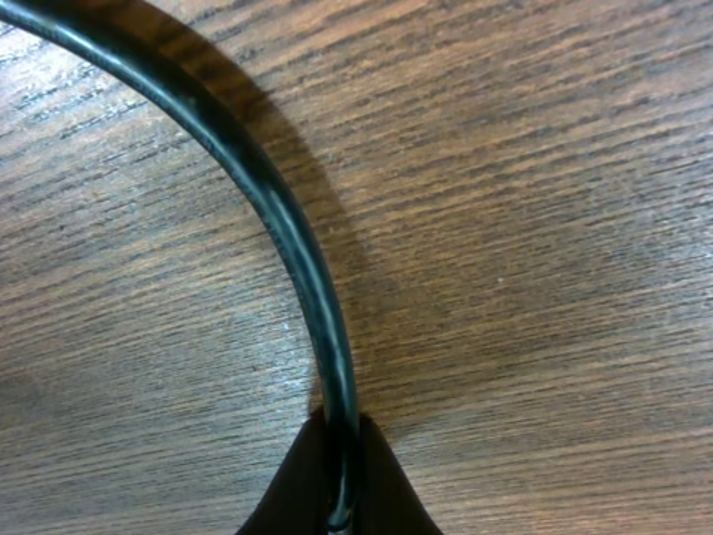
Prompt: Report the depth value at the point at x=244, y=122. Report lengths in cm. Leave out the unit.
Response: 6.6

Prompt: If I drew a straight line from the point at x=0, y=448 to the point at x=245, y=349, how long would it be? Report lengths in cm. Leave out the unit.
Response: 7.2

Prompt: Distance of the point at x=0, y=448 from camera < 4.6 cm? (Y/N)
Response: N

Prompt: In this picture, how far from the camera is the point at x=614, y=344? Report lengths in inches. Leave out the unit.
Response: 3.1

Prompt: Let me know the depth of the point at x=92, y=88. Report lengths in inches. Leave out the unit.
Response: 2.6

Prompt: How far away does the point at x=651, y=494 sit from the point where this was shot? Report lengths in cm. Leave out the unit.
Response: 9.7

